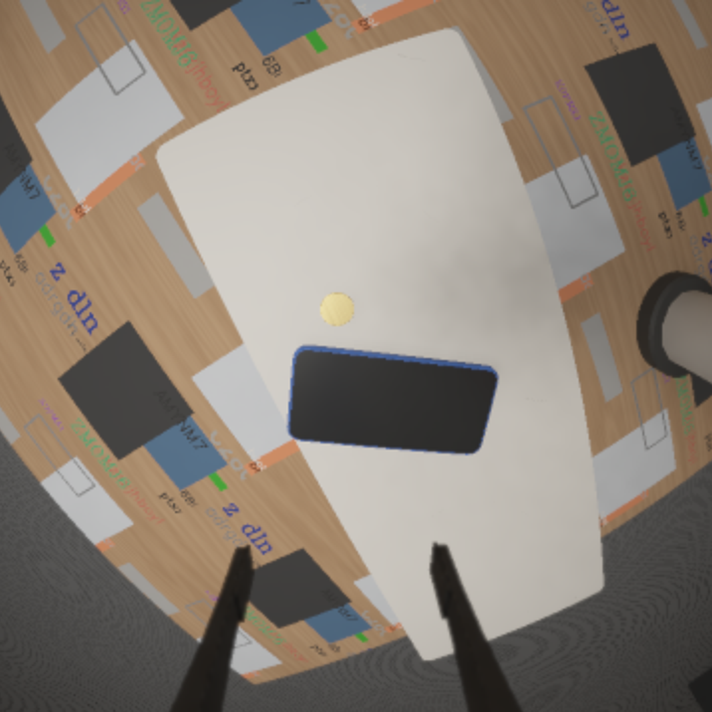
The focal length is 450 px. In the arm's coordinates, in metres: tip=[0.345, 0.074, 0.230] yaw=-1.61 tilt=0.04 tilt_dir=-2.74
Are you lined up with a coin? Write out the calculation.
Coin: pixel (337, 309)
Spot straight below the gripper: (334, 341)
Offset right in the picture ≈ 0.003 m
Offset up in the picture ≈ 0.023 m
Picture right, in the arm's axes = (cos(yaw), sin(yaw)) = (cos(-1.61), sin(-1.61)) = (-0.039, -0.999)
Picture up, in the arm's axes = (-sin(yaw), cos(yaw)) = (0.999, -0.039)
Move = offset right × picture right + offset up × picture up = 0.003 × (-0.039, -0.999) + 0.023 × (0.999, -0.039) = (0.023, -0.004) m
Goal = tip + move = (0.345, 0.074) + (0.023, -0.004) = (0.368, 0.070) m
Distance to move = √(0.023² + (-0.004)²) = 0.023 m
Lined up (within 0.02 m)? 0.023 ≥ 0.02, so no
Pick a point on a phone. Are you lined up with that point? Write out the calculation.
Phone: pixel (388, 400)
Spot straight below the gripper: (334, 341)
Offset right in the picture ≈ 0.039 m
Offset up in the picture ≈ -0.043 m
Picture right, in the arm's axes = (cos(yaw), sin(yaw)) = (cos(-1.61), sin(-1.61)) = (-0.039, -0.999)
Picture up, in the arm's axes = (-sin(yaw), cos(yaw)) = (0.999, -0.039)
Move = offset right × picture right + offset up × picture up = 0.039 × (-0.039, -0.999) + (-0.043) × (0.999, -0.039) = (-0.044, -0.037) m
Goal = tip + move = (0.345, 0.074) + (-0.044, -0.037) = (0.301, 0.037) m
Distance to move = √((-0.044)² + (-0.037)²) = 0.057 m
Lined up (within 0.02 m)? 0.057 ≥ 0.02, so no
